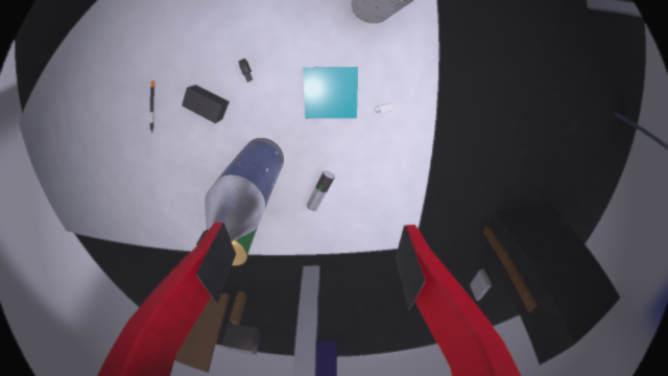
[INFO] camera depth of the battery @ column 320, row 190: 33.9 cm
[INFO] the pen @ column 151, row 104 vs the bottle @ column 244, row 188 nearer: The bottle
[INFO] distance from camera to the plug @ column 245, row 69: 24.6 cm
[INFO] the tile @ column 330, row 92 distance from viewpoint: 27.2 cm
